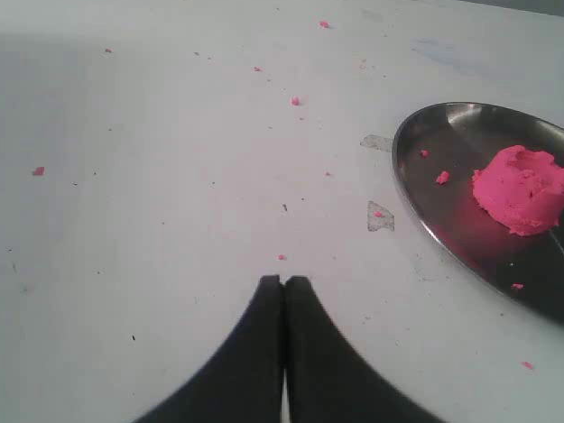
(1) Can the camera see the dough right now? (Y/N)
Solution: Y.
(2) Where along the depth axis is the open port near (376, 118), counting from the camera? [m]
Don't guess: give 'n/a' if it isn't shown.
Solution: n/a
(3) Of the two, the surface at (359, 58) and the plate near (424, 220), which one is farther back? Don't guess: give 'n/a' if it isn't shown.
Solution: The surface at (359, 58).
